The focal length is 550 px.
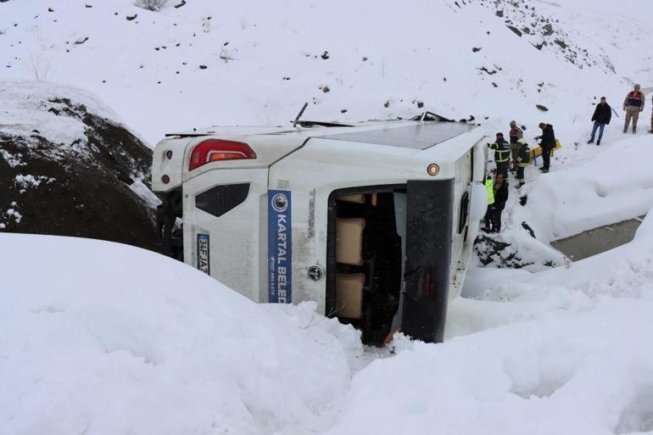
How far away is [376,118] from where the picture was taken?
14578mm

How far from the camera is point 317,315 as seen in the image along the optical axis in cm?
373

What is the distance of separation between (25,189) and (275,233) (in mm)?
2622

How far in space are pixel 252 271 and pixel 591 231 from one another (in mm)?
5996

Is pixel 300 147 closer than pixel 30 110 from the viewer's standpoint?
Yes

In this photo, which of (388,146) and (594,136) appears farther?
(594,136)

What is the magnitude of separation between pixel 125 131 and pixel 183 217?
329 cm

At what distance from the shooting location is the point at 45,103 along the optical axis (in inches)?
240

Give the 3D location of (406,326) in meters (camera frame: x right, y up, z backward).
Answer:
(0.55, -0.74, -3.73)

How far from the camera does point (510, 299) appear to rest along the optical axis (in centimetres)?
539

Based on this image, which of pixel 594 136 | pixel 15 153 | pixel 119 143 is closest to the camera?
pixel 15 153

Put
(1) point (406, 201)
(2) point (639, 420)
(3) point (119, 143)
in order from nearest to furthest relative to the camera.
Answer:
(2) point (639, 420)
(1) point (406, 201)
(3) point (119, 143)

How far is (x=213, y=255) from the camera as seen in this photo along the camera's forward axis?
3.98m

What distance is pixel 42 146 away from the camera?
530 cm

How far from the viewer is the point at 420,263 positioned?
11.9 feet

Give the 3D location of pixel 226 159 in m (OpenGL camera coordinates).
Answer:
(-0.71, 0.41, -3.89)

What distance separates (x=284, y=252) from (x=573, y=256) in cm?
580

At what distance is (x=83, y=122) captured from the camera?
6184 millimetres

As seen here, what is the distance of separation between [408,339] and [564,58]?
936 inches

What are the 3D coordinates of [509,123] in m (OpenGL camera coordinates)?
(4.84, 2.49, -14.49)

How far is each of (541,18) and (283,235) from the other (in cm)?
2839

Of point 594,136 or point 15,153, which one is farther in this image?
point 594,136

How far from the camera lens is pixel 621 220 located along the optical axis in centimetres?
762
